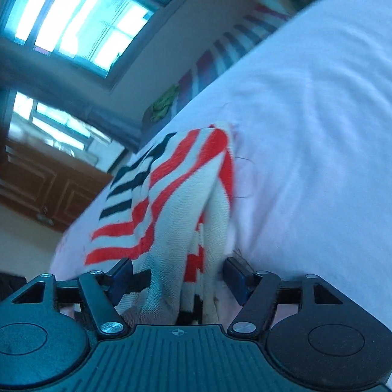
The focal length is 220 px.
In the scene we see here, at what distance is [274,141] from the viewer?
164mm

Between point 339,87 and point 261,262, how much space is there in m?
0.142

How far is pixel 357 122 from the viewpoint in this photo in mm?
108

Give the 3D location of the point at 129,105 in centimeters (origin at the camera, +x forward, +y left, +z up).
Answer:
(176.5, 55.9, 79.5)

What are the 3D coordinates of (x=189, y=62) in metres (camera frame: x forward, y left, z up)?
(1.484, 0.028, 1.021)

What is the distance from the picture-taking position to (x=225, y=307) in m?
0.116

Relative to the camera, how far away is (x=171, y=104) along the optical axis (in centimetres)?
139.9

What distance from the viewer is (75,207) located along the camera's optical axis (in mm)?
2169

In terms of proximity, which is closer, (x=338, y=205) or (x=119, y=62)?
(x=338, y=205)

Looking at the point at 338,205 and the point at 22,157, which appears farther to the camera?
the point at 22,157

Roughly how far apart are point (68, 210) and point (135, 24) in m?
1.932

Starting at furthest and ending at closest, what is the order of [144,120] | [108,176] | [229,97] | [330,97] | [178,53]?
1. [108,176]
2. [144,120]
3. [178,53]
4. [229,97]
5. [330,97]

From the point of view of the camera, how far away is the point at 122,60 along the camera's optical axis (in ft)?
4.864

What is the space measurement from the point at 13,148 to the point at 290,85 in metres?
2.725

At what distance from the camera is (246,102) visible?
22.0cm

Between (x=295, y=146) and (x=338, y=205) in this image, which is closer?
(x=338, y=205)

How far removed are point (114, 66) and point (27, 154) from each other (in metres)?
1.428

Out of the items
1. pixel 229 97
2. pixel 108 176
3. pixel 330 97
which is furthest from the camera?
pixel 108 176

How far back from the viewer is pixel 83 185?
232.6 cm

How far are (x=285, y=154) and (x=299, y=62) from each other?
4.72 inches

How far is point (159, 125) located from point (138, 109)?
0.585m

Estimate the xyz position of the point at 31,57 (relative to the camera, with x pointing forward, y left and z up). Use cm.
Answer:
(126.5, 138.9, 124.6)

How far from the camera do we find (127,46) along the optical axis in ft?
4.599
